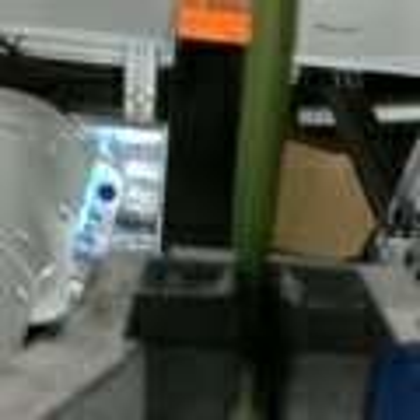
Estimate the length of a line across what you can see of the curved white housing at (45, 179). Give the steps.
Physical size: about 17.6 cm
Endpoints: (45, 103), (45, 320)
Apparent size = 320 - 103 = 217 px
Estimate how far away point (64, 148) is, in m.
0.40
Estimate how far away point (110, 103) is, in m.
0.44
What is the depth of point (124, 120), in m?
0.43
